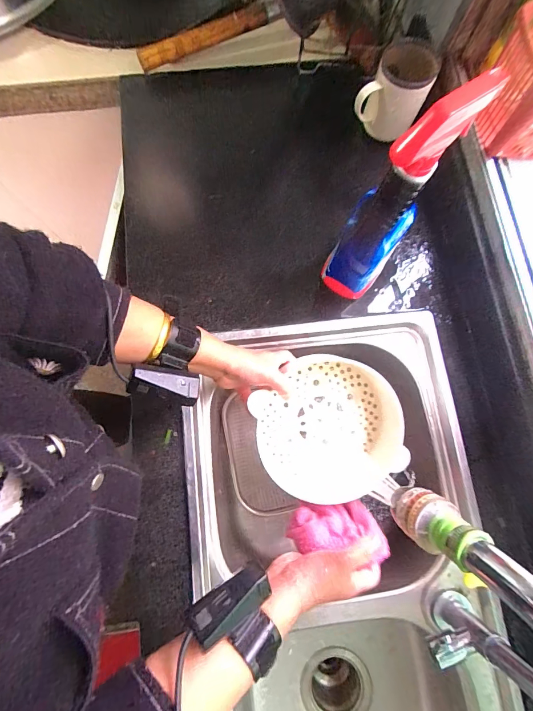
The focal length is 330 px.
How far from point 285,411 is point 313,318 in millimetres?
145

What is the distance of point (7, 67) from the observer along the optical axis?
1.989 feet

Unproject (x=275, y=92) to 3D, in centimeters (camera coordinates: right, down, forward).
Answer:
(1.7, -50.5, 63.7)

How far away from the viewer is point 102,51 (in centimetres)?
61.1

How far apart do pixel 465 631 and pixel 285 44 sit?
942 mm

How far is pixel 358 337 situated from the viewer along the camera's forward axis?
1.677 feet

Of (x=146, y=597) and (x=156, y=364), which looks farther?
(x=146, y=597)

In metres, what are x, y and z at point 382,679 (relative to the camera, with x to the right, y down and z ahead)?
(0.187, 0.520, 0.532)

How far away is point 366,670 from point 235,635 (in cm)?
42.3

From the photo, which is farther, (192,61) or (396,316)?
(192,61)

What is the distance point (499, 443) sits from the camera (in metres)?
0.492

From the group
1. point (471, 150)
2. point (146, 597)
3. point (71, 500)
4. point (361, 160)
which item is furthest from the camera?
point (361, 160)

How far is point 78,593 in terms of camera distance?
0.205 metres

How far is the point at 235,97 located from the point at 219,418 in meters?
0.615

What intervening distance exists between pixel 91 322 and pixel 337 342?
34.4 centimetres

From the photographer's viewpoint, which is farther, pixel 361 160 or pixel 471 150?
pixel 361 160

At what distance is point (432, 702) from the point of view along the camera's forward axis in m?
0.511

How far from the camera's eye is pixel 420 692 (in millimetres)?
518

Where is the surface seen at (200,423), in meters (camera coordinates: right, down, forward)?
(-0.099, 0.101, 0.497)

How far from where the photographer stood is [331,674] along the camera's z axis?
0.595 m

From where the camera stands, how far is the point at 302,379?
478mm

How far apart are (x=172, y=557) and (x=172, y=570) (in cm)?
1.5

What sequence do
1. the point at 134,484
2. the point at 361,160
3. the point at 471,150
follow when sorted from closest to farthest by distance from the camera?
the point at 134,484 < the point at 471,150 < the point at 361,160
